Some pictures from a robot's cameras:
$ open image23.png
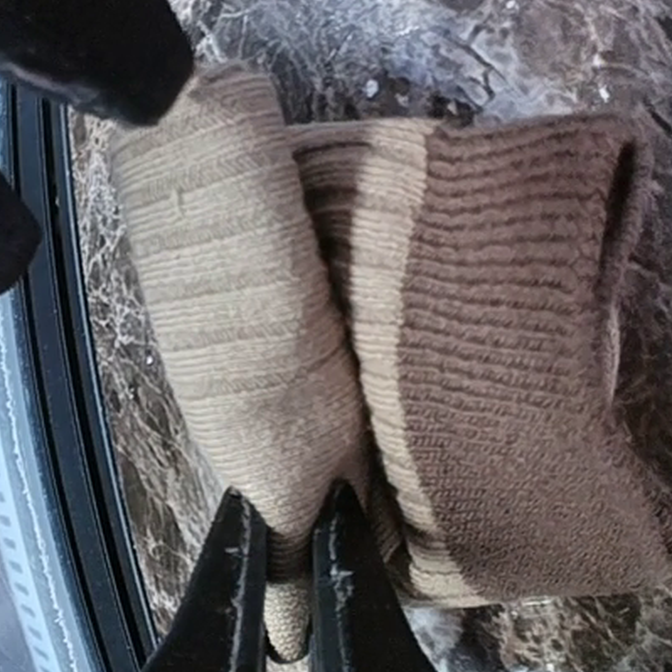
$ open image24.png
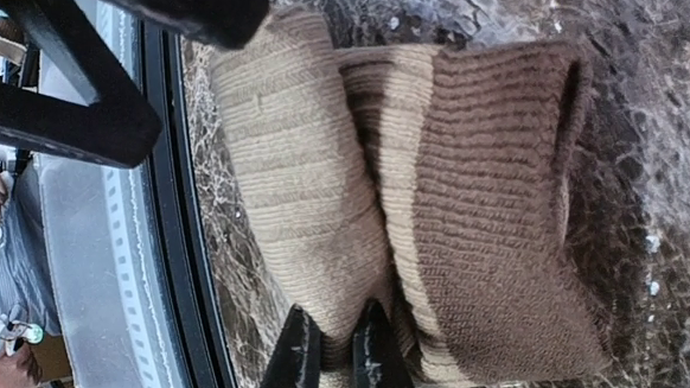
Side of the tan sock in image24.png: right.
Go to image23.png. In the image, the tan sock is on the right.
